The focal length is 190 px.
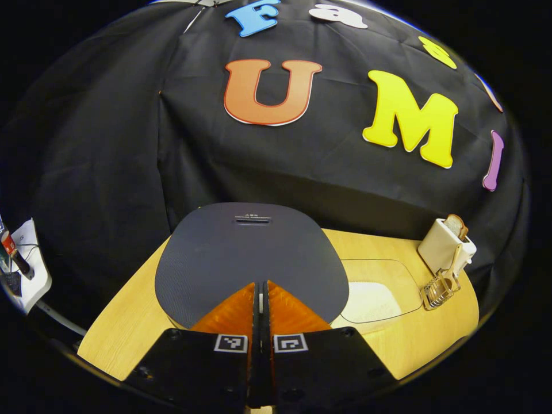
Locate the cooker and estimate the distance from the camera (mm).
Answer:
[251, 258], 179 mm

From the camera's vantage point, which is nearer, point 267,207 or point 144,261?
point 267,207

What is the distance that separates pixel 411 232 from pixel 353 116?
503 millimetres

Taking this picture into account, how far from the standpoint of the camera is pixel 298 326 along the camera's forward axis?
80 mm

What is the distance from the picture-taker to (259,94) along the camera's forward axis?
0.44 m

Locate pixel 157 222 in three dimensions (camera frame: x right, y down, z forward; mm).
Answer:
(-501, 76, 657)

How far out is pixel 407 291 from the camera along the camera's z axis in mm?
323

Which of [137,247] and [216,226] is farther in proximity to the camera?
[137,247]

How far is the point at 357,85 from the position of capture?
36.3 cm

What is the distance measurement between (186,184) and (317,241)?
1.915 ft

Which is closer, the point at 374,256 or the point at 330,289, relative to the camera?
the point at 330,289

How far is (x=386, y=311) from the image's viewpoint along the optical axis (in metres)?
0.27

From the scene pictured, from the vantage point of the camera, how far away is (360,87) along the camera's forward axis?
0.36 m

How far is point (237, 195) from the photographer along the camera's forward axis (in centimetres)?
60.6

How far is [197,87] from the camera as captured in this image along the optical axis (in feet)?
1.45

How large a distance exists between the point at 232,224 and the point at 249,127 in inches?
15.02

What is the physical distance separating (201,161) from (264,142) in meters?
0.24

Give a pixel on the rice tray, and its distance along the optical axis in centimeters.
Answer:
[380, 290], 33.1 centimeters

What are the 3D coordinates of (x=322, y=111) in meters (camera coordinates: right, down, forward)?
(0.134, -0.300, 0.430)
